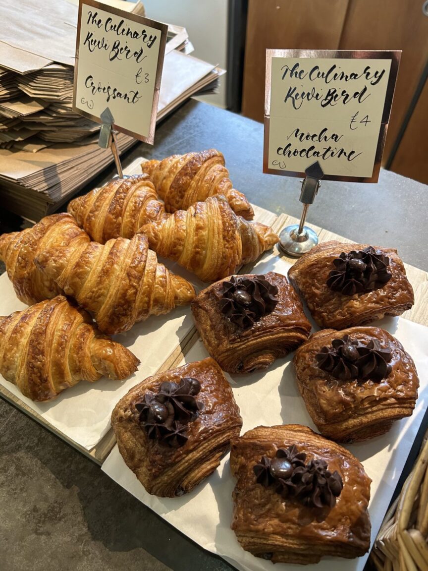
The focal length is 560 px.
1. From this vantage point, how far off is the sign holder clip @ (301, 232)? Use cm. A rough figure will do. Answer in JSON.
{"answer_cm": 58}
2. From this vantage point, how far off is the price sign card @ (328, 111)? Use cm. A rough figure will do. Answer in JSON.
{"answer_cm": 46}
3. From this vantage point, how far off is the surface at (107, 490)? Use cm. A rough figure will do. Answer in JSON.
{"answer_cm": 45}
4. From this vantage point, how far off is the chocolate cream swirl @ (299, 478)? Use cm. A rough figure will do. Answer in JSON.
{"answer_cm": 38}
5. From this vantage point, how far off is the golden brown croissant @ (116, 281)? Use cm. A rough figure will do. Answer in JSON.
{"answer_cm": 46}
